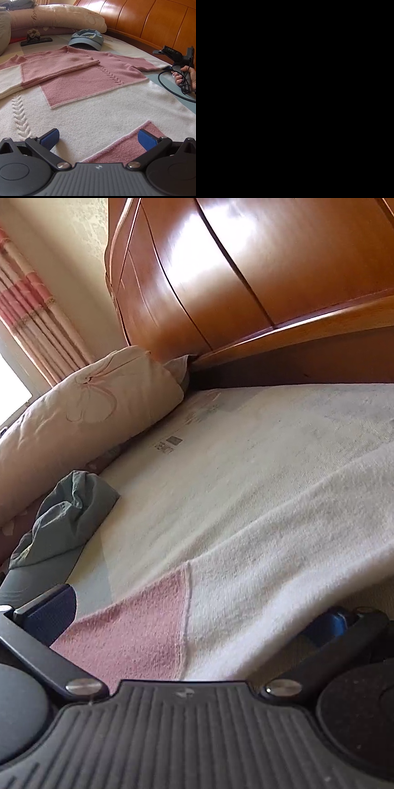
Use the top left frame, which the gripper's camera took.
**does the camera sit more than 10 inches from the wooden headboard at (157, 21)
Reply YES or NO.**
YES

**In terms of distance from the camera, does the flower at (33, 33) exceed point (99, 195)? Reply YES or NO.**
YES

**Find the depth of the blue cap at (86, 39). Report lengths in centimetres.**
50.4

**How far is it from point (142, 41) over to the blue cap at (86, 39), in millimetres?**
467

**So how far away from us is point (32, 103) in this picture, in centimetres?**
18.5

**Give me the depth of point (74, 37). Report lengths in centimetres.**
54.0

